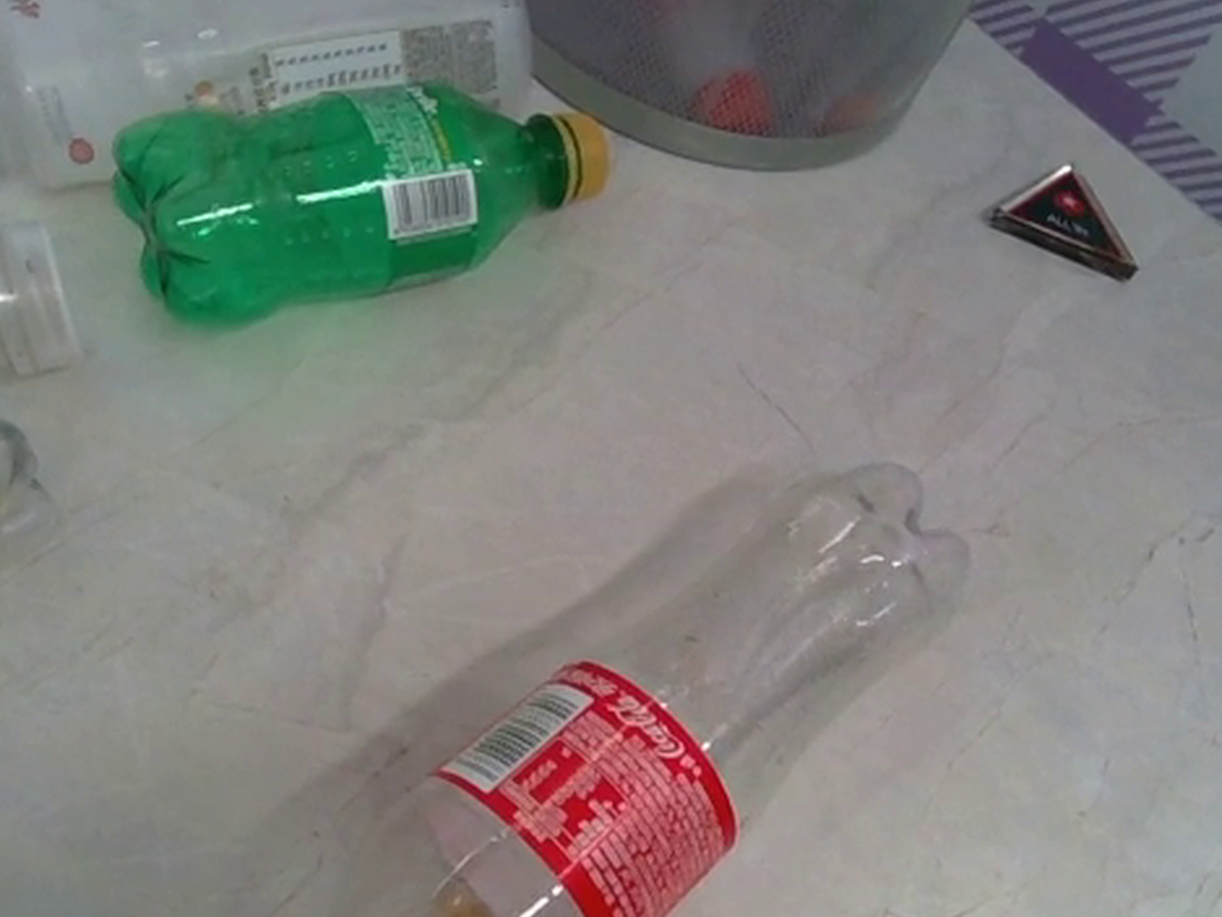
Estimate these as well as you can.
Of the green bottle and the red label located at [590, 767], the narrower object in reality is the red label.
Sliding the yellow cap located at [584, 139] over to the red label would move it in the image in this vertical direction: down.
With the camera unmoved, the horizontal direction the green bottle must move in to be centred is right.
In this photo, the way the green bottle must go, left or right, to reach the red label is right.
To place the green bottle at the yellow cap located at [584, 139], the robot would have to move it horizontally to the right in the image.
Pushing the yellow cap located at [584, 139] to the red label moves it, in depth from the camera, closer
